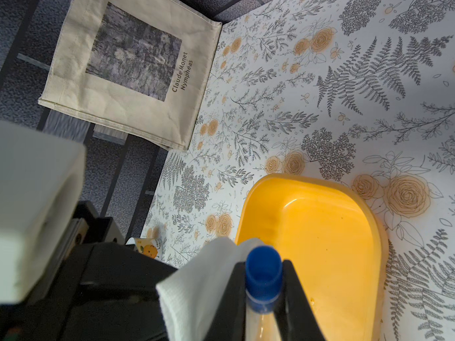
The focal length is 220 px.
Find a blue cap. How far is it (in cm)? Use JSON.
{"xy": [262, 260], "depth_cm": 8.3}
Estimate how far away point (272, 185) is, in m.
0.274
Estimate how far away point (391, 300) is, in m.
0.209
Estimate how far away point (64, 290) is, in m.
0.090
